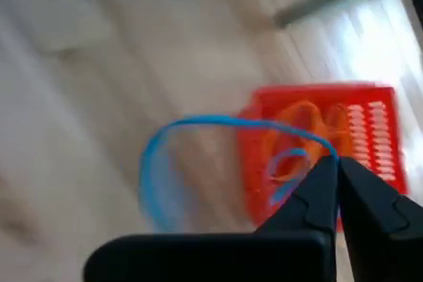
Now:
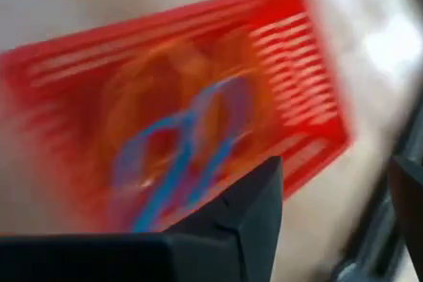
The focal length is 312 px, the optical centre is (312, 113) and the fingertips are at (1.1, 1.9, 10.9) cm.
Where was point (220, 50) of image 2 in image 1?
[329, 113]
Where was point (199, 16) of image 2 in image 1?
[322, 91]
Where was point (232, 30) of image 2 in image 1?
[337, 102]
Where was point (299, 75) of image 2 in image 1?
[375, 140]
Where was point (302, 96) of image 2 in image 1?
[373, 157]
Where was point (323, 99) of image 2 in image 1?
[387, 164]
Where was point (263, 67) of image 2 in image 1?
[351, 131]
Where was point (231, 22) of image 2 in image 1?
[337, 98]
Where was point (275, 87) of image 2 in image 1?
[355, 146]
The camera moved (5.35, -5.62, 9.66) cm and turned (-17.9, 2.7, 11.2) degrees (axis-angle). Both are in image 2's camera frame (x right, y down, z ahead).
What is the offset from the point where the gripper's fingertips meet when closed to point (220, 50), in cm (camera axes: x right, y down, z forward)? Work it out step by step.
Same point in image 1: (329, 113)
Lens distortion: small
Without the rotation = (329, 113) rotated by (17.9, -2.7, -11.2) degrees = (305, 11)
Disparity in x = 305 - 220 = 85 px
Pixels from centre = 305 - 312 = -7 px
Depth = (focal length * move right - pixels from centre * move ahead) / disparity = (312 * 5.35 - (-7) * 9.66) / 85 = (1669.2 - (-67.62)) / 85 = 1736.82 / 85 = 20.4 cm
Right of the camera = (x - centre x) * depth / focal length = (220 - 312) * 20.4 / 312 = -6.0 cm
Down from the camera = (y - centre y) * depth / focal length = (50 - 113) * 20.4 / 312 = -4.1 cm
Offset = (right, down, depth) - fingertips = (-6.0, -4.1, 20.4) - (1.1, 1.9, 10.9) = (-7.1, -6.0, 9.5) cm
Would the fingertips close on that exact spot? no
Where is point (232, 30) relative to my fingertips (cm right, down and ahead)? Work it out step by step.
Same point in image 1: (337, 102)
Lens distortion: small
Without the rotation = (337, 102) rotated by (17.9, -2.7, -11.2) degrees = (311, -3)
Disparity in x = 311 - 232 = 79 px
Pixels from centre = 311 - 312 = -1 px
Depth = (focal length * move right - pixels from centre * move ahead) / disparity = (312 * 5.35 - (-1) * 9.66) / 79 = (1669.2 - (-9.66)) / 79 = 1678.86 / 79 = 21.3 cm
Right of the camera = (x - centre x) * depth / focal length = (232 - 312) * 21.3 / 312 = -5.5 cm
Down from the camera = (y - centre y) * depth / focal length = (30 - 113) * 21.3 / 312 = -5.7 cm
Offset = (right, down, depth) - fingertips = (-5.5, -5.7, 21.3) - (1.1, 1.9, 10.9) = (-6.6, -7.6, 10.4) cm
Would the fingertips close on that exact spot? no
